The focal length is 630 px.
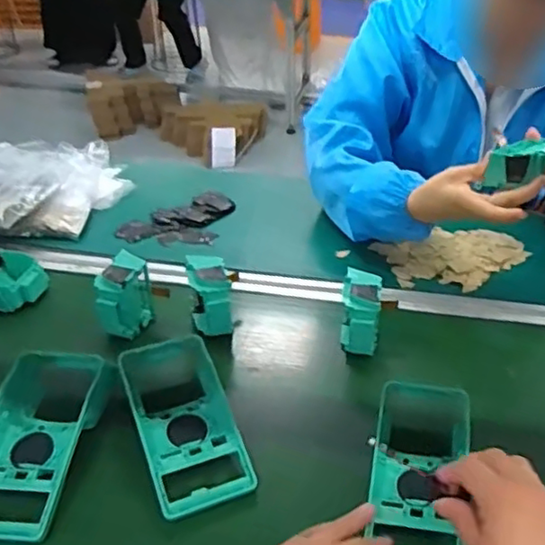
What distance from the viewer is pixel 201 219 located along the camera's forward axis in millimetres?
957

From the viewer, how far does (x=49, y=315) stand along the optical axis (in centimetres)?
85.7

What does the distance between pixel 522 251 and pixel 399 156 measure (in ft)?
0.780

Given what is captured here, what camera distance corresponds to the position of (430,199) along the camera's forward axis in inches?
28.33

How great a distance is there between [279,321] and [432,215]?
8.62 inches

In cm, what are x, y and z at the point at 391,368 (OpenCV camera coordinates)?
(13.1, 10.3, 65.2)

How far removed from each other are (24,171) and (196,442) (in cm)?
54.1

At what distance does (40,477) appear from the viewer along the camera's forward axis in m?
0.552

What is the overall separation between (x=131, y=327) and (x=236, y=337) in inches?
4.52

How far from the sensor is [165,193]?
3.271 ft

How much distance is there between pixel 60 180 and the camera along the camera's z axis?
0.968m

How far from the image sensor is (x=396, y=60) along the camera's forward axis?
35.43 inches

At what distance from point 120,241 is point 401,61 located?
1.548ft

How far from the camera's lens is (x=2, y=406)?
1.960 feet

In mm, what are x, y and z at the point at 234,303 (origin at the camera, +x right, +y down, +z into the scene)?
(-38, 38, 748)

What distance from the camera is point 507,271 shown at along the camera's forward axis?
2.740 ft

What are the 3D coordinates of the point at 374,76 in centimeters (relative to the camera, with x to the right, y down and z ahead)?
(15.2, -27.5, 90.0)
